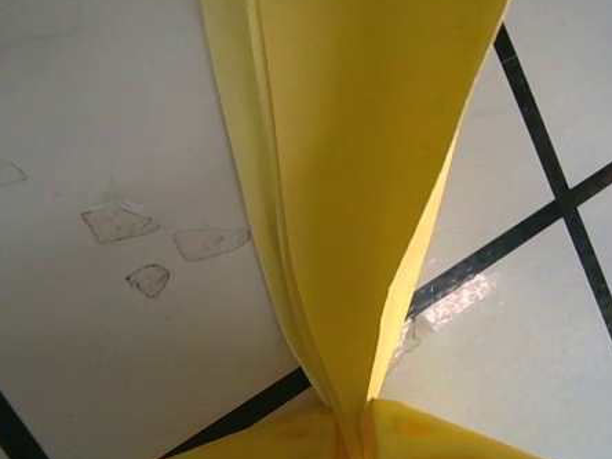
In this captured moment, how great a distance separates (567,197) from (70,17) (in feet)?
0.299

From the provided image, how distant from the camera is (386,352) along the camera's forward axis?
91 millimetres

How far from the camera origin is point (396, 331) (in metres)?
0.093

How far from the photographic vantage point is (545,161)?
102 millimetres

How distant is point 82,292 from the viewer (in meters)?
0.080

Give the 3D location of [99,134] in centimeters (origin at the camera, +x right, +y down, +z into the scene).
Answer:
(-2.9, -1.4, 8.0)

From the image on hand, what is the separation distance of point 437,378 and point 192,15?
2.90 inches

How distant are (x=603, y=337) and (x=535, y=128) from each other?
46mm

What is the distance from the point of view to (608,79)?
105mm

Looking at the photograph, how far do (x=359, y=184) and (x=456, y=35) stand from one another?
0.105ft

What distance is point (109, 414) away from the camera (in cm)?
8.2

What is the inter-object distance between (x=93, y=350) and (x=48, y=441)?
14 mm

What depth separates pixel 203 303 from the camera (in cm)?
8.5

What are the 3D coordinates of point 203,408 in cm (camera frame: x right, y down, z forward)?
(-1.6, 2.8, 8.6)

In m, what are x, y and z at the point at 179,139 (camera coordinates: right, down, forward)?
(-0.019, -0.013, 0.083)

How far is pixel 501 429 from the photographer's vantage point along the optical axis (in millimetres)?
103

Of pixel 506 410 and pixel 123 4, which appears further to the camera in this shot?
pixel 506 410

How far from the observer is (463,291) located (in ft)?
0.323

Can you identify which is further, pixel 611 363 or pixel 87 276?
pixel 611 363
